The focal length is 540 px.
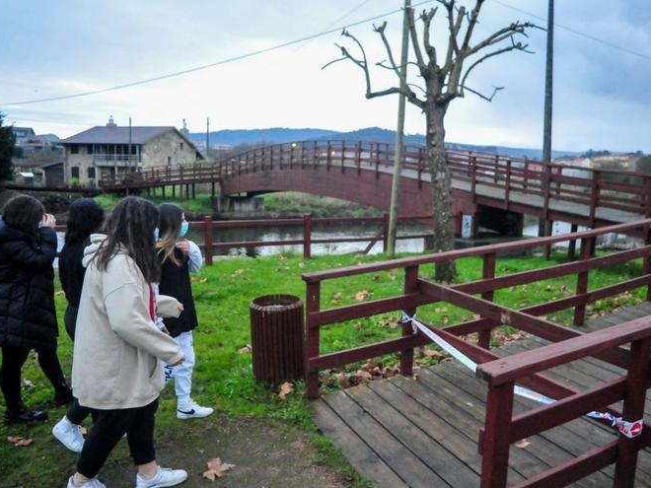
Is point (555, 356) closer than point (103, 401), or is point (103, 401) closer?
point (555, 356)

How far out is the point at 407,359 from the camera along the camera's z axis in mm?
4768

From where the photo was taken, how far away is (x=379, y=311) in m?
4.43

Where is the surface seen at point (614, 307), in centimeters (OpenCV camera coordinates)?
(398, 87, 718)

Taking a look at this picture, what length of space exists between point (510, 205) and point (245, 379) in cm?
1113

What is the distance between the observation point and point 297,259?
40.0ft

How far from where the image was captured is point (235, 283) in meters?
9.18

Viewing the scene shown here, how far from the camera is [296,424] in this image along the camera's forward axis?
4.10 metres

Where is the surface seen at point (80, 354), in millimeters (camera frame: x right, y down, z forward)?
(-1358, 614, 3073)

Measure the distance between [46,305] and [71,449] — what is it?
3.57ft

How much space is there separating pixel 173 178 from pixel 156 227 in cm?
4355

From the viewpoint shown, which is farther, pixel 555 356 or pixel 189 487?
pixel 189 487

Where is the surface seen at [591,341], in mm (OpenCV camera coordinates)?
(1330, 489, 2609)

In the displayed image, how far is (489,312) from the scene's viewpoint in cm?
359

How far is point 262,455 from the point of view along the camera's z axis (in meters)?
3.74

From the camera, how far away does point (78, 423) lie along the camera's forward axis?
157 inches

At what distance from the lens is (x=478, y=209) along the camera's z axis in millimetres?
15442

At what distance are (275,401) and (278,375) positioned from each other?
0.25 m

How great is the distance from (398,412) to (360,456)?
64cm

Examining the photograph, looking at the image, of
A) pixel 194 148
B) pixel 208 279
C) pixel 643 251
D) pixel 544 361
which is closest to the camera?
pixel 544 361

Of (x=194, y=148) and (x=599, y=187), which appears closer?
(x=599, y=187)

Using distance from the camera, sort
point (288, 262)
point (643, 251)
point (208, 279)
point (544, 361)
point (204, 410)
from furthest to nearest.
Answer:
point (288, 262) > point (208, 279) > point (643, 251) > point (204, 410) > point (544, 361)

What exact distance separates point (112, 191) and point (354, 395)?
4693cm
